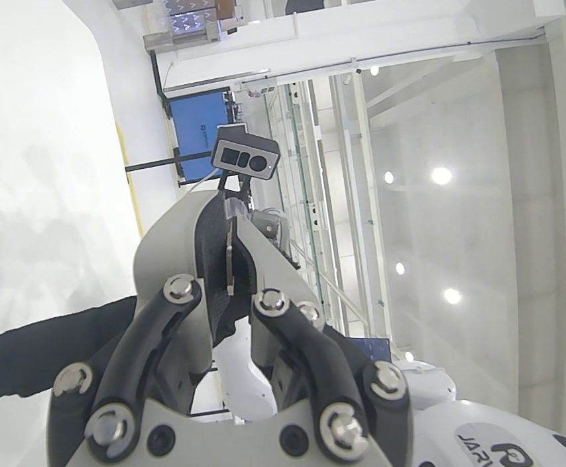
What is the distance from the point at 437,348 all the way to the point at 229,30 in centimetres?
553.4

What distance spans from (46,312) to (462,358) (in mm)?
5718

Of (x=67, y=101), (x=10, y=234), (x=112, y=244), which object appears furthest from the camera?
(x=112, y=244)

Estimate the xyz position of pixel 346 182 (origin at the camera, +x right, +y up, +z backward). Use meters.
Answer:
(1.078, 0.884, -5.687)

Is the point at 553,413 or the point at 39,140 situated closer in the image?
the point at 39,140

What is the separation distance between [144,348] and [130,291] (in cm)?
60.4

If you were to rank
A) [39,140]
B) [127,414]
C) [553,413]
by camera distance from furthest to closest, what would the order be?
[553,413] → [39,140] → [127,414]

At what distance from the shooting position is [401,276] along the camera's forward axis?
5625 millimetres

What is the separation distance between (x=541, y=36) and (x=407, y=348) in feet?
15.56

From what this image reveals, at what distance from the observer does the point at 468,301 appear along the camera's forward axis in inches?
191.77

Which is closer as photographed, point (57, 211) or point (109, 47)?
point (57, 211)

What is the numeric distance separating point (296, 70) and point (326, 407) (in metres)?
4.68

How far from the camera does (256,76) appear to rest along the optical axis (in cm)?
422.3

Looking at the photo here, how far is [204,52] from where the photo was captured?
13.193ft

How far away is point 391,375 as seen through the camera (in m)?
0.08

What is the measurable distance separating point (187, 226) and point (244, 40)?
4.73m

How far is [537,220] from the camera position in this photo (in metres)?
4.39

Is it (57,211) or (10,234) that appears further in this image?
(57,211)

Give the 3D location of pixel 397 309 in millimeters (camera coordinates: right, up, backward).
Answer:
(1862, -1250, -5669)

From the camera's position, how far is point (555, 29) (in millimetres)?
3710

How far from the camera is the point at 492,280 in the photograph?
460.2 cm

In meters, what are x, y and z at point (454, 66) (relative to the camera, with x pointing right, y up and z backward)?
(2.421, 2.359, -4.674)

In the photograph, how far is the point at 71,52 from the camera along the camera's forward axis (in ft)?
1.58
